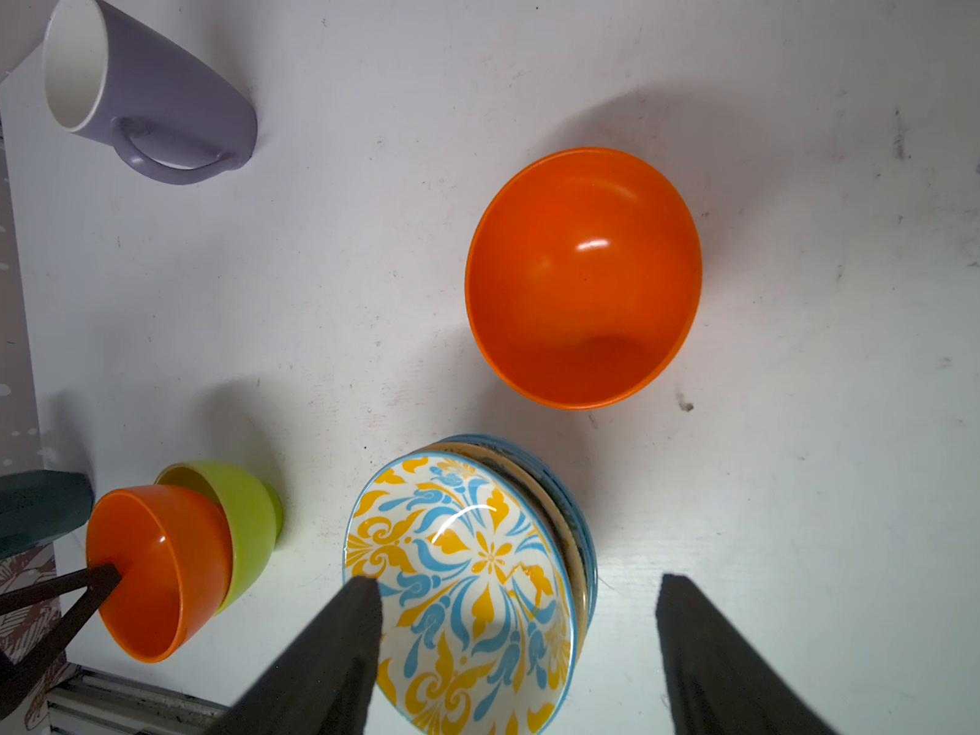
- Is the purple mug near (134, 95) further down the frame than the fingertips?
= No
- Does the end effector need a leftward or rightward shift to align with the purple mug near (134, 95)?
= left
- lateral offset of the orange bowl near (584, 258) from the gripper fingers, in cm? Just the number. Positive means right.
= +3.6
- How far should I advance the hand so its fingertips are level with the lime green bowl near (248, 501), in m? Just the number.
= 0.172
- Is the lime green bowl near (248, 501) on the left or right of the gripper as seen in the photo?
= left
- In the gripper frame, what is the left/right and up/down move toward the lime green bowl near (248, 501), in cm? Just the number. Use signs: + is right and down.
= -20.5, +13.9
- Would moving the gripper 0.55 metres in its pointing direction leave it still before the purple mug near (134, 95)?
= No
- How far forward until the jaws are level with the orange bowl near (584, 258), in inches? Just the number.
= 6.8
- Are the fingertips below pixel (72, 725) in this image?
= No
